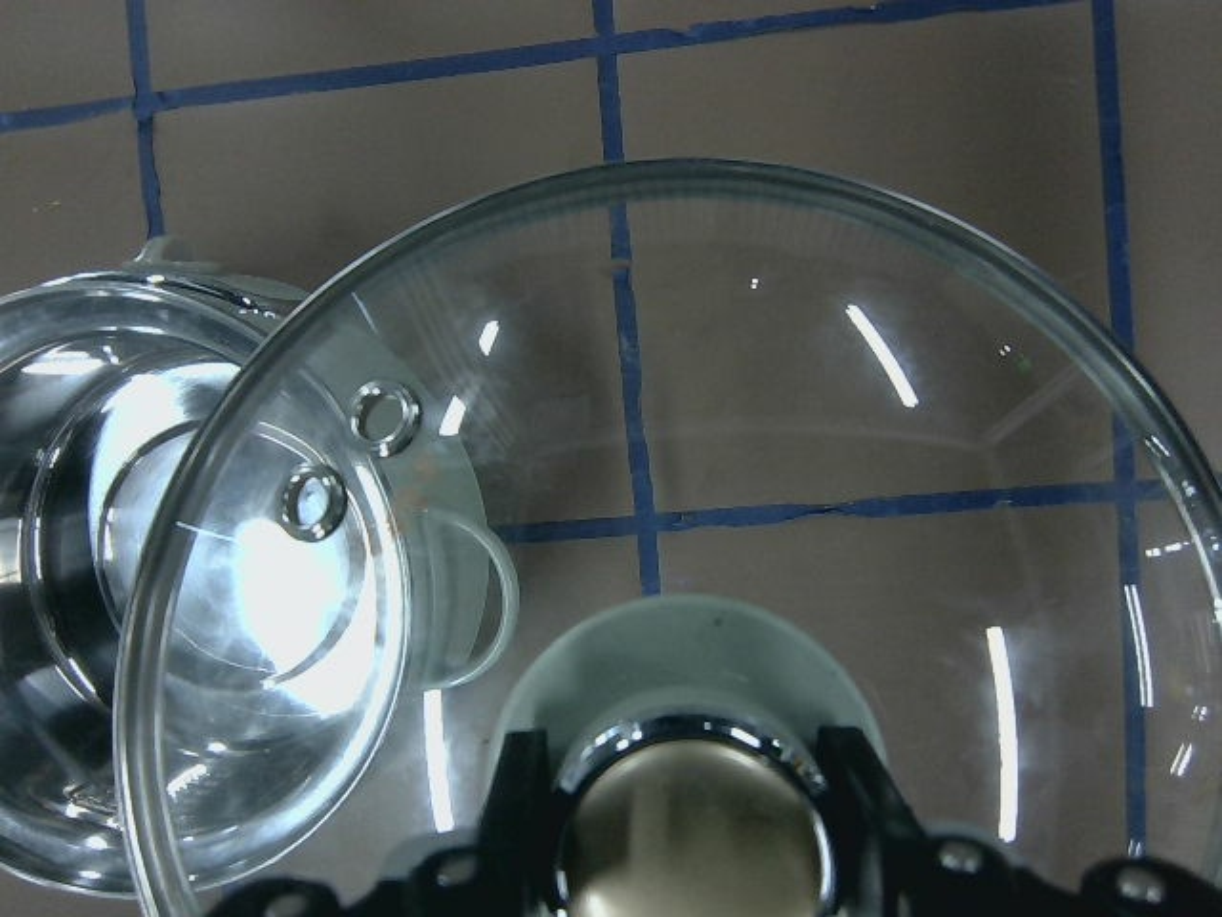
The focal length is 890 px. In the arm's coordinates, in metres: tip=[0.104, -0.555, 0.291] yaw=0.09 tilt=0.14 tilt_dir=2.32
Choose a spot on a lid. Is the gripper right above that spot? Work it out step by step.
Lid: pixel (774, 392)
Spot straight below the gripper: (680, 778)
Error right in the image: about 0.044 m
Error up in the image: about 0.088 m
Image right, in the arm's axes = (cos(yaw), sin(yaw)) = (cos(0.09), sin(0.09)) = (0.996, 0.090)
Image up, in the arm's axes = (-sin(yaw), cos(yaw)) = (-0.090, 0.996)
Move = error right * image right + error up * image up = 0.044 * (0.996, 0.090) + 0.088 * (-0.090, 0.996) = (0.036, 0.092) m
Target = tip + move = (0.104, -0.555) + (0.036, 0.092) = (0.140, -0.463) m
Distance to move = sqrt(0.036^2 + 0.092^2) = 0.099 m
Lined up (within 0.02 m)? 0.099 >= 0.02, so no
